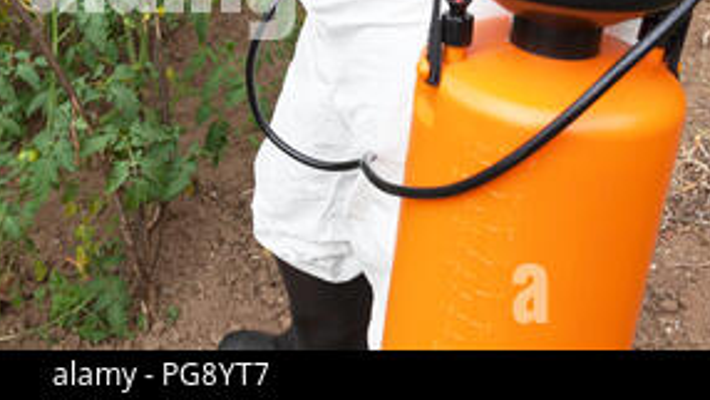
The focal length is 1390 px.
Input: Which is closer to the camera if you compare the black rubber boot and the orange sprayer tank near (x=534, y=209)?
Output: orange sprayer tank
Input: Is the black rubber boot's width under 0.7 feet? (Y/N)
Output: Y
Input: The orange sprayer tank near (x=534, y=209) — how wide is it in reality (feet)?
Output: 0.7
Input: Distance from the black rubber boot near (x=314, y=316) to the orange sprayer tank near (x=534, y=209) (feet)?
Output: 1.8
